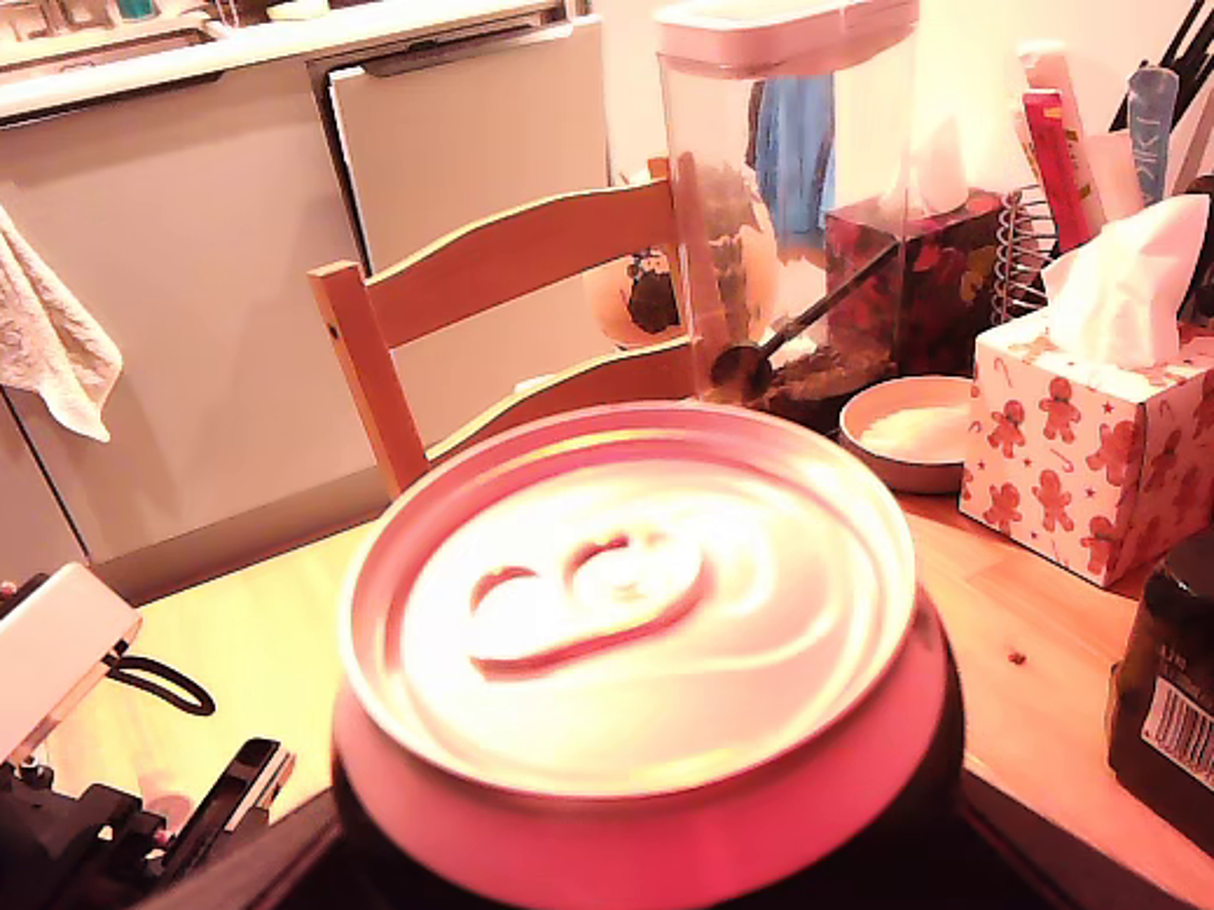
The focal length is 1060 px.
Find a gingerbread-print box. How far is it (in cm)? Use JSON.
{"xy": [1093, 466], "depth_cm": 58.6}
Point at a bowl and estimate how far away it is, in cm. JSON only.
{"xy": [906, 422], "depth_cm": 76.3}
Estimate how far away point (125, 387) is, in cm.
171.8
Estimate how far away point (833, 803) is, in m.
0.087
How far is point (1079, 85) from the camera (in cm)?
69.3
